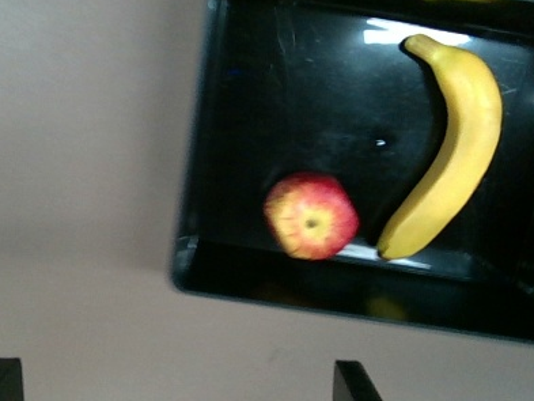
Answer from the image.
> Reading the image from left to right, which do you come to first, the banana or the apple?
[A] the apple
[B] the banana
[A]
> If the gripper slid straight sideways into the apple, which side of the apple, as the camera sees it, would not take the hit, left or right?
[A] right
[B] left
[A]
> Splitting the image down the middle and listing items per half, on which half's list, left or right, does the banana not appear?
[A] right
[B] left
[B]
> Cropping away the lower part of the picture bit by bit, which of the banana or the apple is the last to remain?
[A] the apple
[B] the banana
[B]
